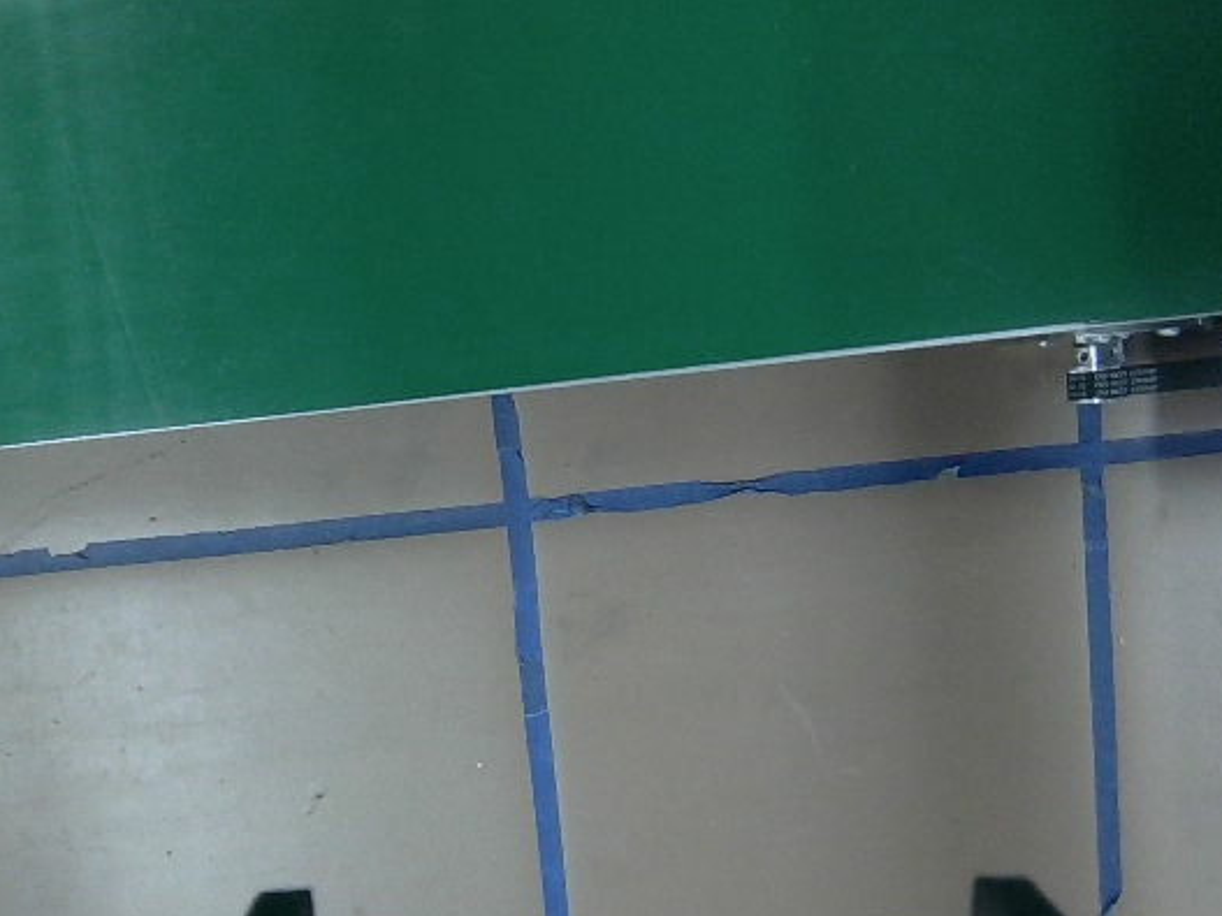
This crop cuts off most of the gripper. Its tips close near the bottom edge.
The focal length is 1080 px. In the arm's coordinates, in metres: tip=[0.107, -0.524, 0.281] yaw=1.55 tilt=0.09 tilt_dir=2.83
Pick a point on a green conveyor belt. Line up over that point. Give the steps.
Green conveyor belt: pixel (188, 193)
Where the gripper would land: (571, 638)
Offset right in the picture ~ -0.126 m
Offset up in the picture ~ 0.161 m
Picture right, in the arm's axes = (cos(yaw), sin(yaw)) = (cos(1.55), sin(1.55)) = (0.021, 1.000)
Picture up, in the arm's axes = (-sin(yaw), cos(yaw)) = (-1.000, 0.021)
Move = offset right * picture right + offset up * picture up = -0.126 * (0.021, 1.000) + 0.161 * (-1.000, 0.021) = (-0.164, -0.123) m
Target = tip + move = (0.107, -0.524) + (-0.164, -0.123) = (-0.057, -0.647) m
Length of the move = sqrt((-0.164)**2 + (-0.123)**2) = 0.205 m
Lined up to begin with (within 0.02 m)? 0.205 >= 0.02, so no
